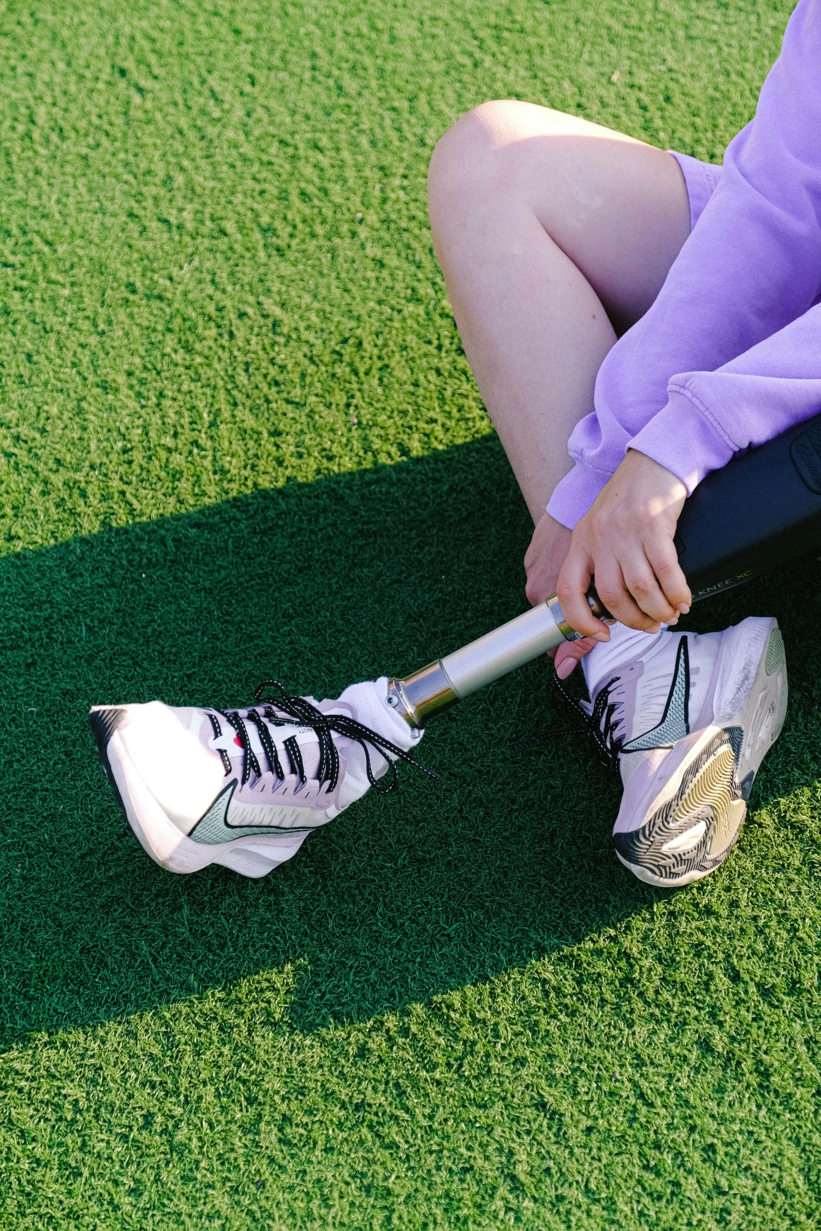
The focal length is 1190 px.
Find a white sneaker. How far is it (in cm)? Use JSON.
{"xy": [247, 772], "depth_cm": 87.5}
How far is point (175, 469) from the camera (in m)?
1.106
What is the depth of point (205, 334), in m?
1.162
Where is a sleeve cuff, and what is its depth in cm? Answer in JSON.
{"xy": [685, 440], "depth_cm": 70.3}
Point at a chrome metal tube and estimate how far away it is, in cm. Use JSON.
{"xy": [484, 660], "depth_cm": 80.0}
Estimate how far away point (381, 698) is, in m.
0.859
